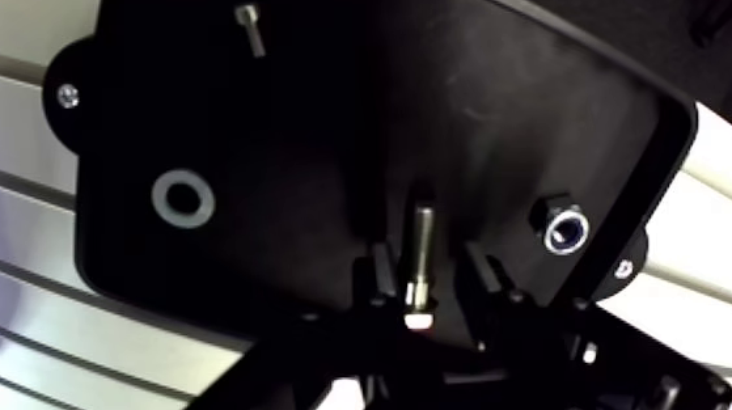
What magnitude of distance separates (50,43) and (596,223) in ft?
0.701

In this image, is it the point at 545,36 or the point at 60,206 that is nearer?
the point at 545,36

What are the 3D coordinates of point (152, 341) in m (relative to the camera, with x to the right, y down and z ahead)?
(-0.099, 0.064, 0.214)

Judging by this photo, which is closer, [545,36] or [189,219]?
[545,36]

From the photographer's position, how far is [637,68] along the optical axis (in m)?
0.142

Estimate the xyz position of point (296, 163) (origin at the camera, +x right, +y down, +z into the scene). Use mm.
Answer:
(-23, -14, 166)

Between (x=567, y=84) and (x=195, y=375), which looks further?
(x=195, y=375)

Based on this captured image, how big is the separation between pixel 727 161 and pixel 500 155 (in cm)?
11.2

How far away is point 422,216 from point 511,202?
1.35 inches

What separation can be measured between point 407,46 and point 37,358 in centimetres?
24.4

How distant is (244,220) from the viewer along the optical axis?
176 millimetres

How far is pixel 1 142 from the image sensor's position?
0.160 m

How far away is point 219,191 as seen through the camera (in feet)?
0.556

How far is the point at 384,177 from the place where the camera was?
0.170m

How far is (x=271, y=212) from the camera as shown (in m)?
0.175

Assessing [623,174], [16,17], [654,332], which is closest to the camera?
[16,17]

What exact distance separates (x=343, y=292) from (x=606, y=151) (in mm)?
114

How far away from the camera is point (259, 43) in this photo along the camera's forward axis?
143 millimetres

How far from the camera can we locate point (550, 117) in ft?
0.528

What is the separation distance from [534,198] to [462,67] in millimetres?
56

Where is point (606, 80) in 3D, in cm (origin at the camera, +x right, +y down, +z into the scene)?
(8.3, -4.3, 15.4)

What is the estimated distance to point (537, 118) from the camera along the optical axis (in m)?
0.161

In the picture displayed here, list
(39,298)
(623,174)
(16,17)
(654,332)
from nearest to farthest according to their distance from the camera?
(16,17) → (623,174) → (39,298) → (654,332)
